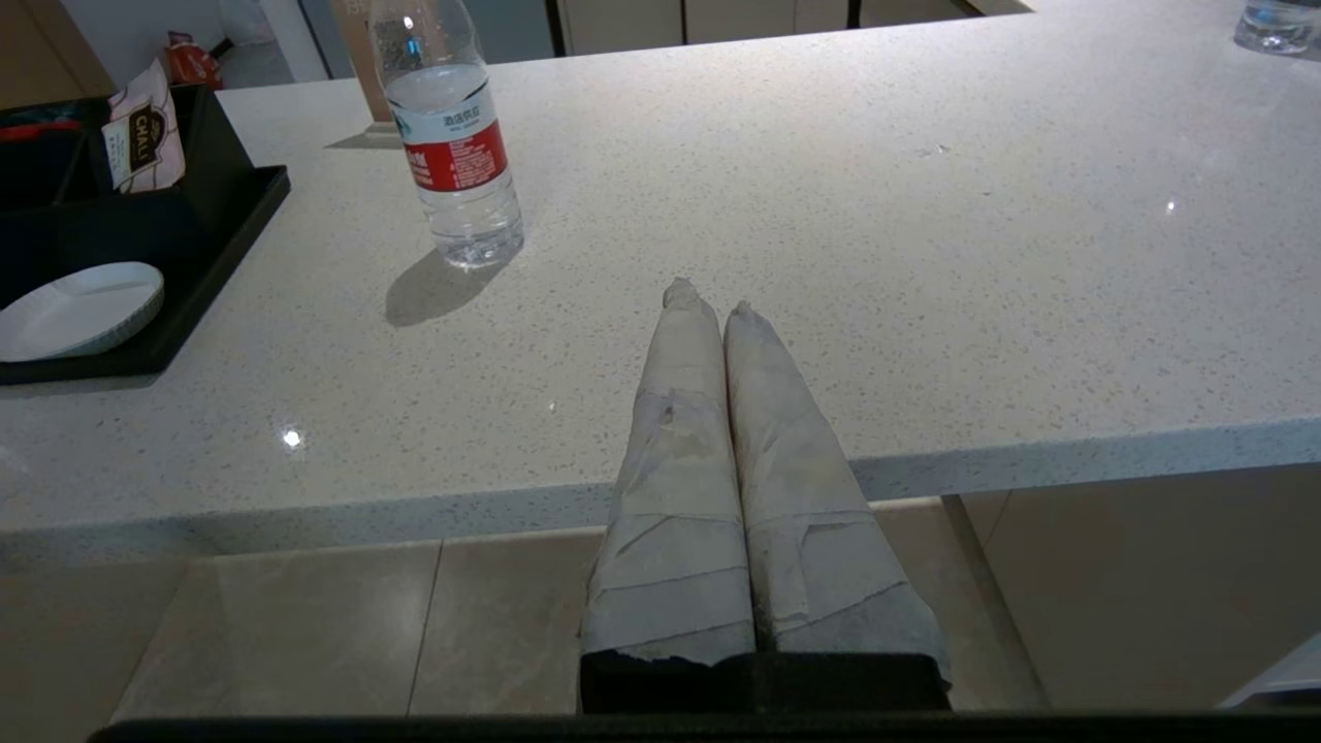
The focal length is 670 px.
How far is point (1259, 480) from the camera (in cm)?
59.1
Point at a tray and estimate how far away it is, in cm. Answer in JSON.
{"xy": [156, 268], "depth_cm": 48.1}
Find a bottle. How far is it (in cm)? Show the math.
Location: (450, 133)
Endpoints: (401, 141), (495, 114)
Size in pixels = sqrt((495 - 401)^2 + (141 - 114)^2) = 98 px
True size ≈ 6.1 cm
Distance from the camera = focal length * true size / size in pixels = 670 * 6.1 / 98 = 41.7 cm
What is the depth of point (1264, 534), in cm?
59.3
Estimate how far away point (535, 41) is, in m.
1.755
